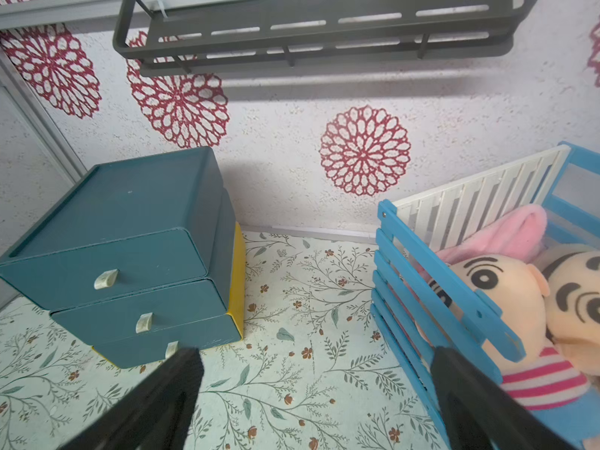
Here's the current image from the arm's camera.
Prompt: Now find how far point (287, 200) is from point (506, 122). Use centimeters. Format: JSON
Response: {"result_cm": 42.3}

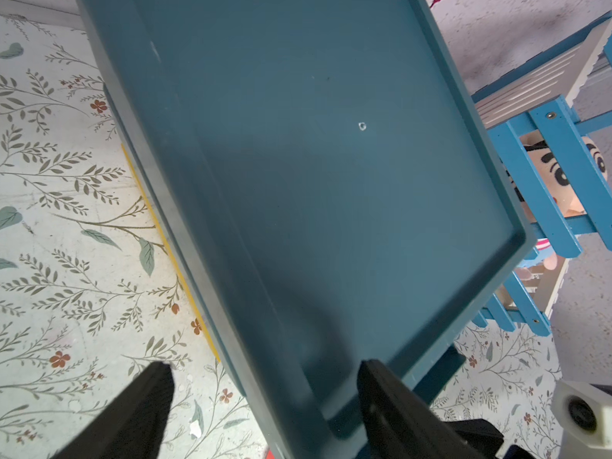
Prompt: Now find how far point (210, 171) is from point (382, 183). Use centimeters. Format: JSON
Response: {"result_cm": 8.2}

